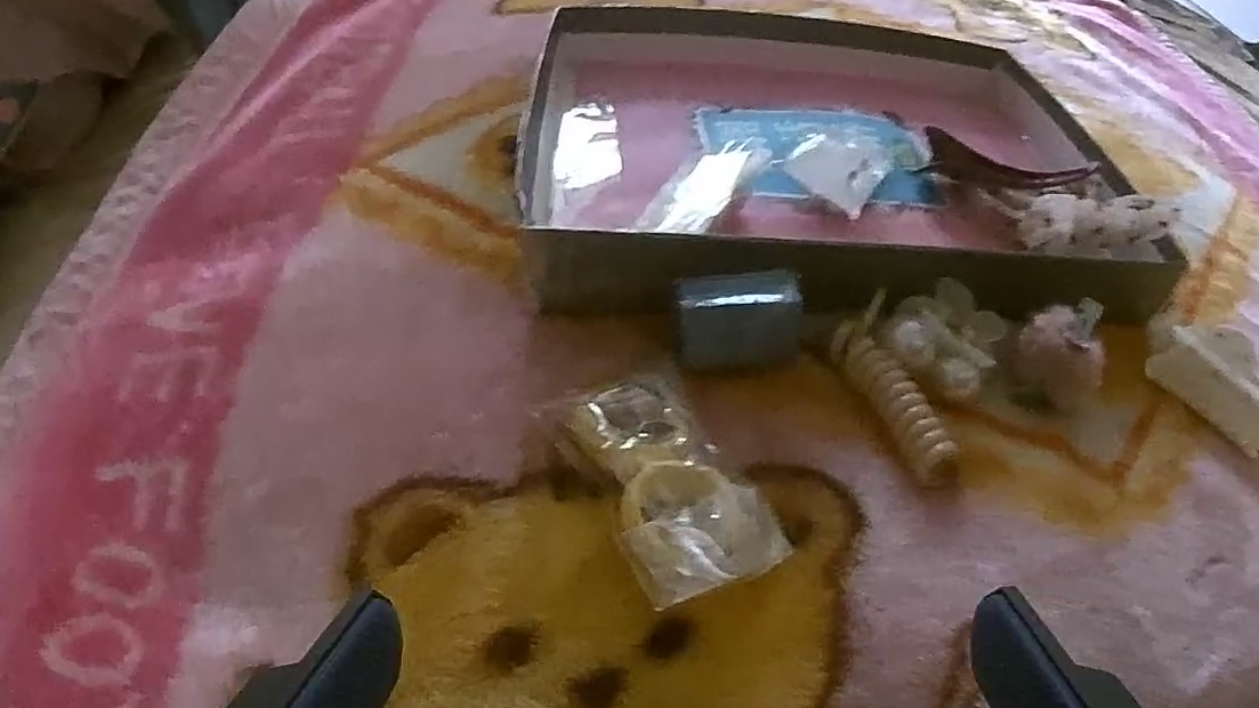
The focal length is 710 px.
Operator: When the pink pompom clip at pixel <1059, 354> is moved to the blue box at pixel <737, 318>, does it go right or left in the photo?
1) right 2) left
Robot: 2
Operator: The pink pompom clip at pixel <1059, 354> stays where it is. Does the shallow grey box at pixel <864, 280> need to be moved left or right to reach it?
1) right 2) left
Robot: 1
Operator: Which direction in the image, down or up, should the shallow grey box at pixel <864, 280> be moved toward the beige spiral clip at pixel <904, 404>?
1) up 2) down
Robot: 2
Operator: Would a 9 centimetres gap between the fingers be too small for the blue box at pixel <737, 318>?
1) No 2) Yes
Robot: 1
